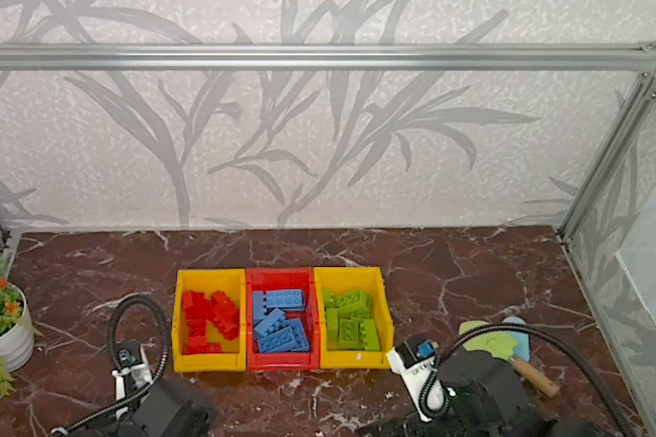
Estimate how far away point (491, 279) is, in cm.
116.0
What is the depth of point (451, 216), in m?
1.260
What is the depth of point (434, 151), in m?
1.138
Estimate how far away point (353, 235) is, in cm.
122.8
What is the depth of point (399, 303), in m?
1.116
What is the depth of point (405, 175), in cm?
117.8
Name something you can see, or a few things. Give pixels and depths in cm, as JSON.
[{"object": "green lego long", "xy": [343, 331], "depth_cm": 104.4}, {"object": "red middle bin", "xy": [260, 281], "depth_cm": 111.2}, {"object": "blue lego tilted", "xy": [277, 333], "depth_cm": 103.3}, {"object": "red lego", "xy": [199, 310], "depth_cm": 104.0}, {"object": "blue lego near bins", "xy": [274, 299], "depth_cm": 108.5}]
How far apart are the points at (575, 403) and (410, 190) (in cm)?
49.2
